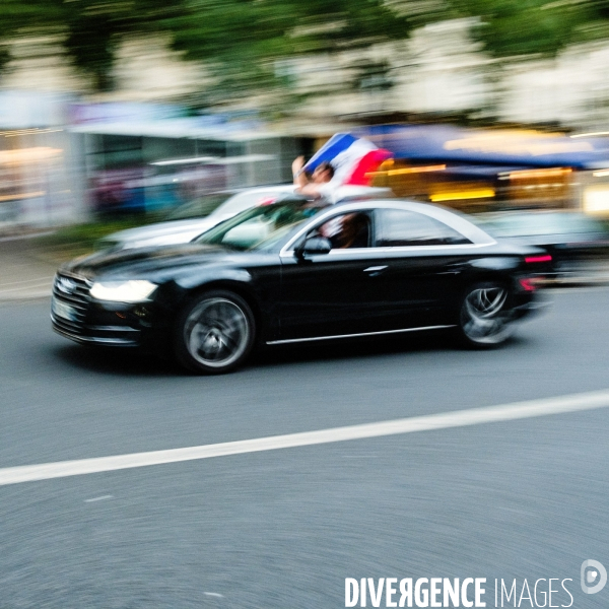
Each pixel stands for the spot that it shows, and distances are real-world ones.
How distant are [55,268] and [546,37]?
8660 mm

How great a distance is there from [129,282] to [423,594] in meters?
4.05

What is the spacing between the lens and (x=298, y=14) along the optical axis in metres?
13.6

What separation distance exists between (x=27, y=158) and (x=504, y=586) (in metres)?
21.5

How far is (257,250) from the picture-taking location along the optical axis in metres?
7.66

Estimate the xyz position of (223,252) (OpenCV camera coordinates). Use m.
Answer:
(-0.63, -0.41, 7.64)

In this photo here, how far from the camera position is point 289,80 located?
1429 centimetres

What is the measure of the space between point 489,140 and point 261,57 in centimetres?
670

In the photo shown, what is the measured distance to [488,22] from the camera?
15.5 meters

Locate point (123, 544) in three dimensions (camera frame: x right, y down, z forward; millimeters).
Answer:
(-763, 1012, 4133)

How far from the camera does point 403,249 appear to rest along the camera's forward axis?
8094 millimetres

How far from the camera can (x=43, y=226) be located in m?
22.6

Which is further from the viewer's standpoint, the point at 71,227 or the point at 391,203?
the point at 71,227

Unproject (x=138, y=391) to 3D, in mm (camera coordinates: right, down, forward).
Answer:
(-1158, 606, 6844)

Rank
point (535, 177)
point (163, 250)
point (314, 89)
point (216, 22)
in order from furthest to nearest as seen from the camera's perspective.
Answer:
1. point (535, 177)
2. point (314, 89)
3. point (216, 22)
4. point (163, 250)

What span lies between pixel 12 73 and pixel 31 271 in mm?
3234

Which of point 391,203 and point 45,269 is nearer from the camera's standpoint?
point 391,203

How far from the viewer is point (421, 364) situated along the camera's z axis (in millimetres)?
7879

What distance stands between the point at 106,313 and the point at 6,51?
7.10 meters

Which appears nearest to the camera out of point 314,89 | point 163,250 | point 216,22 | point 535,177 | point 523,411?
point 523,411

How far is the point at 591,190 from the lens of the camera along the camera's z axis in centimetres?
1842

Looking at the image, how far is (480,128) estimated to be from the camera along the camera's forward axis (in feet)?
59.8

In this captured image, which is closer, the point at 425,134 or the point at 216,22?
the point at 216,22
